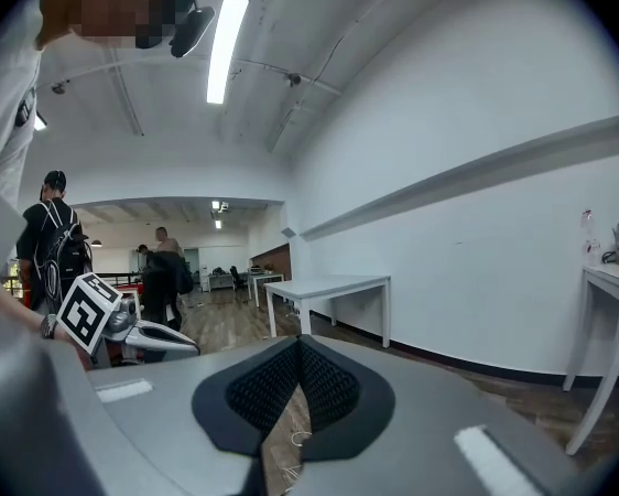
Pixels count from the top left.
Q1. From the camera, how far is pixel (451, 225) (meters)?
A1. It's about 1.066m away.

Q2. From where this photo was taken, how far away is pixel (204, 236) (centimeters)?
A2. Roughly 544.6cm from the viewpoint.

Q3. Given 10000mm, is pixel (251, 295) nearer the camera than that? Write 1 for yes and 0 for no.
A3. 1

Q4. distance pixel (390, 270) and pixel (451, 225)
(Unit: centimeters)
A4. I get 71.4cm.

